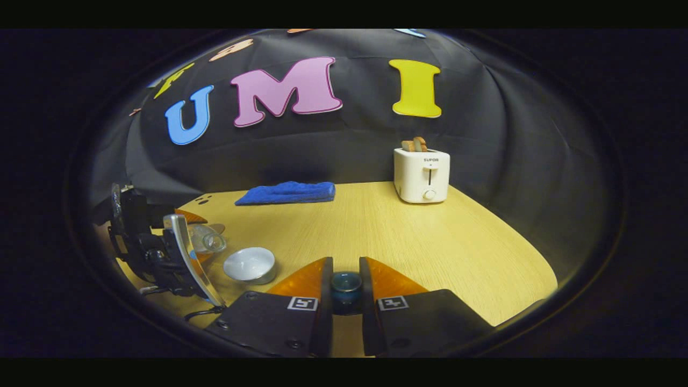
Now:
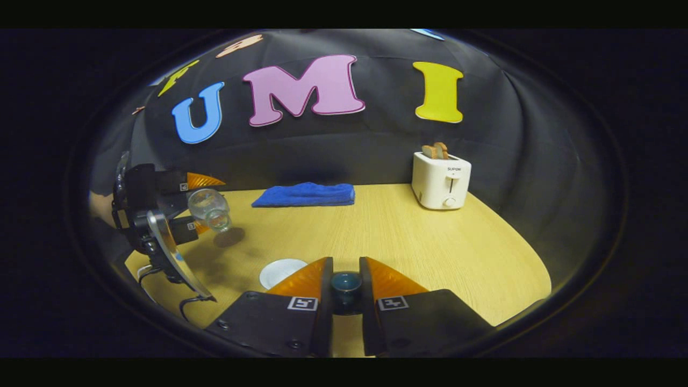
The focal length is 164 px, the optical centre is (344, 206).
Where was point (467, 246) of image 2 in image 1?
[452, 237]
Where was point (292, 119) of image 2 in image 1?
[274, 119]
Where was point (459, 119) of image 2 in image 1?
[437, 114]
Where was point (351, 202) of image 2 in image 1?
[331, 198]
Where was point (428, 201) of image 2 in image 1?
[408, 194]
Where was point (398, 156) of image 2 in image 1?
[378, 153]
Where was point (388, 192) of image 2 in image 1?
[368, 187]
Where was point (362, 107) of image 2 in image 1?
[339, 106]
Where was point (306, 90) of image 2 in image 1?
[287, 91]
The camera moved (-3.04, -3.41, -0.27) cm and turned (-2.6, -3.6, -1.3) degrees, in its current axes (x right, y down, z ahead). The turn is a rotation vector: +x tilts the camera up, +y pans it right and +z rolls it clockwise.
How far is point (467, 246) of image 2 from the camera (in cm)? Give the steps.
Match in image 1: (452, 237)
Lens distortion: too large to triangulate
Depth: about 25.8 cm
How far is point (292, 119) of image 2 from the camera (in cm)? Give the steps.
Match in image 1: (274, 119)
Lens distortion: too large to triangulate
Depth: about 40.2 cm
